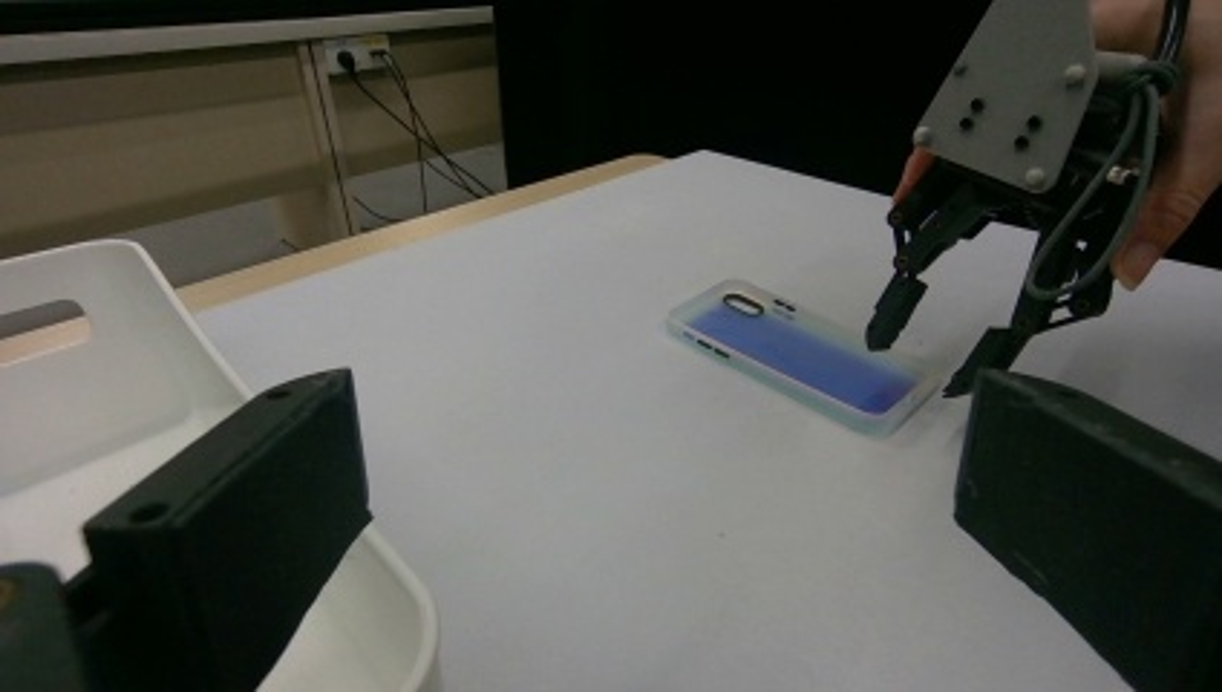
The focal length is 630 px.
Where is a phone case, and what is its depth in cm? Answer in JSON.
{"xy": [739, 324], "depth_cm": 39.9}
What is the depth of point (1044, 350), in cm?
38.1
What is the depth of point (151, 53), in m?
1.242
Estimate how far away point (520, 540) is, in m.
0.252
